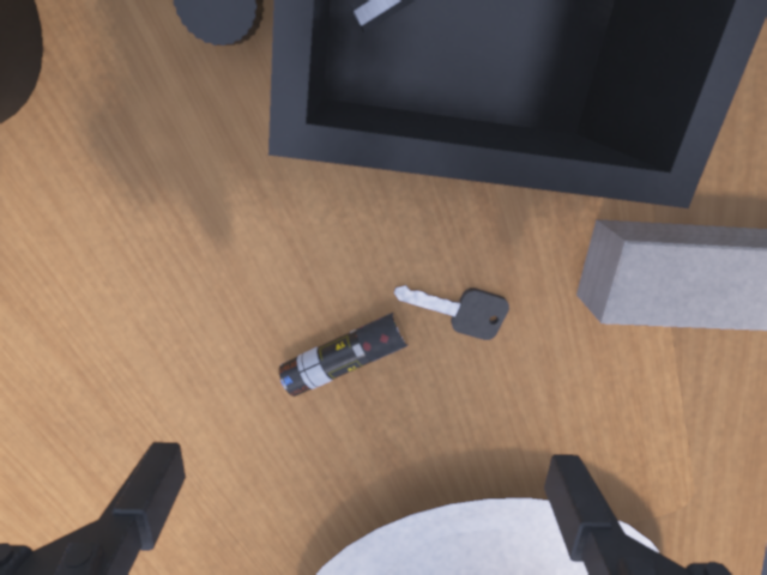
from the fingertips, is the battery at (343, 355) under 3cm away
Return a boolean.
False

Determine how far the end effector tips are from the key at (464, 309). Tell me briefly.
It measures 8.3cm.

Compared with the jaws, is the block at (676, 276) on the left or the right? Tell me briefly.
It's right for the block at (676, 276).

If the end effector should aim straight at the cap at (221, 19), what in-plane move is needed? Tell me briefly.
Move 4.1cm to the left and 10.3cm up.

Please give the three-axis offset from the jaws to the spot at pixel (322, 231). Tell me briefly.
Travel 1.7cm to the left, 3.6cm up and 7.6cm forward.

